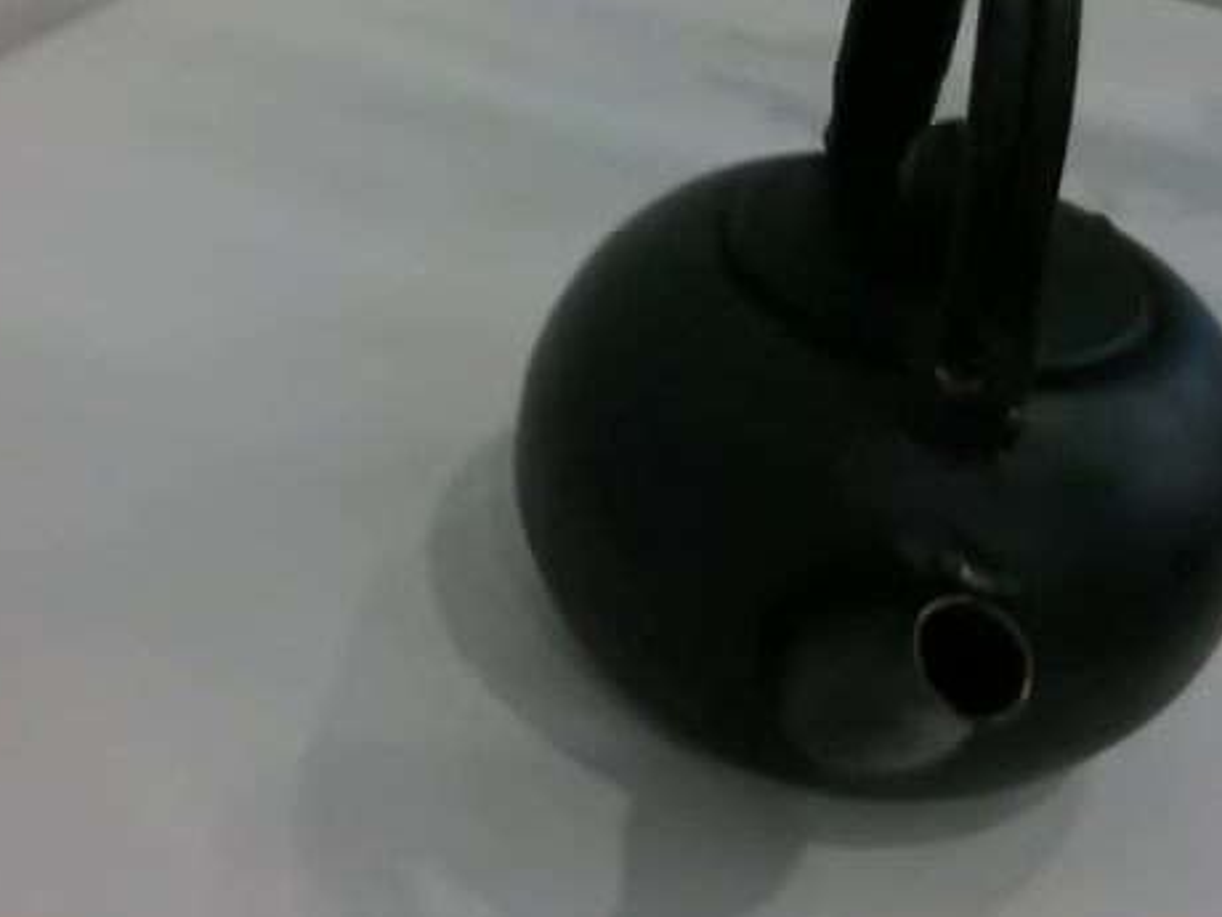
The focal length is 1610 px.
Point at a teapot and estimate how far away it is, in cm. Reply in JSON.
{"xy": [893, 503], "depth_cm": 24.0}
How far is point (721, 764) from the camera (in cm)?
29.8
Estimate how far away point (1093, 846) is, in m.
0.291
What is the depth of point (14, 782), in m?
0.280
